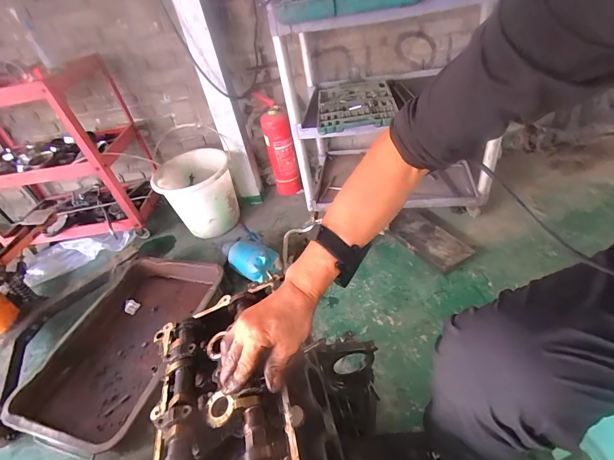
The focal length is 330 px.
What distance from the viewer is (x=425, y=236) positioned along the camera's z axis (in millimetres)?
1244

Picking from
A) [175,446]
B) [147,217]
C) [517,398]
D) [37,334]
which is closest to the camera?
[517,398]

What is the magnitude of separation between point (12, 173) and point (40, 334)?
64.4 centimetres

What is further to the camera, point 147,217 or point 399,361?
point 147,217

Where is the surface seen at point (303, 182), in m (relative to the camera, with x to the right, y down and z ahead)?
(-0.012, -0.192, 1.325)

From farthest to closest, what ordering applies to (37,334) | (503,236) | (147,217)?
(147,217), (503,236), (37,334)

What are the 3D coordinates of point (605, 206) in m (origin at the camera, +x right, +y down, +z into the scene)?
(1.164, -0.093, 1.283)

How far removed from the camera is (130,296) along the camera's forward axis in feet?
3.926

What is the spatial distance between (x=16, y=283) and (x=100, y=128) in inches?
27.43

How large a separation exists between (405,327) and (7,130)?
1.816 meters

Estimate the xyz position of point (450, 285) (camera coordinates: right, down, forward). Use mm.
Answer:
(494, 190, 1131)

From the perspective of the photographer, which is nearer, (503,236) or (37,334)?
(37,334)

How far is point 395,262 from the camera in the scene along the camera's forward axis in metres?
1.197

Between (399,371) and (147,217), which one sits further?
(147,217)

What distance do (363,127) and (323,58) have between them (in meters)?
0.478

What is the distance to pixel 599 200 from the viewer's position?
1.308 meters

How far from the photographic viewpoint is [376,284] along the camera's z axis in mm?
1134

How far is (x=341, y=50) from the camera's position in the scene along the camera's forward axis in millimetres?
1411

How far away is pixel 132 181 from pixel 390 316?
4.602 ft

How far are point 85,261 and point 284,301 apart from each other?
1420 mm

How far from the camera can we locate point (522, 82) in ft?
0.780

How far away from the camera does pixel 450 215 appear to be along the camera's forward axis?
1.362 meters

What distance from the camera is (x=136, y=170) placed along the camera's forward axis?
1.643m
